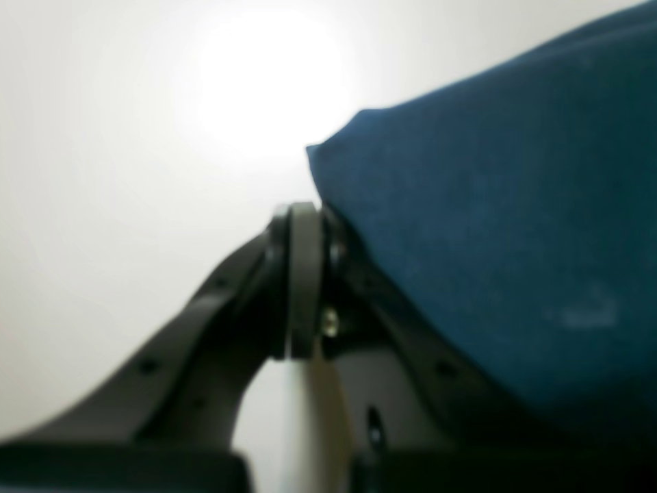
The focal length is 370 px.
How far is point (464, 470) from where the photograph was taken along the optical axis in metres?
0.04

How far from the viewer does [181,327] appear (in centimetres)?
6.8

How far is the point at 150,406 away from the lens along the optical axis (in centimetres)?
5.2

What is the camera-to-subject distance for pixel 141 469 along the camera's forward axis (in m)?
0.04

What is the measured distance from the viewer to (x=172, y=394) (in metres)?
0.06

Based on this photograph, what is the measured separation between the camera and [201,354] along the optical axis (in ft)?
0.21

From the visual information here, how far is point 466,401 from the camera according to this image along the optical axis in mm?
59

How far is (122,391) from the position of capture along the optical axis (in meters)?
0.05

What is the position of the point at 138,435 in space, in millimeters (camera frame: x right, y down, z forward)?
(-26, 26, 48)

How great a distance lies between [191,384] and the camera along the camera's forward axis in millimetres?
61
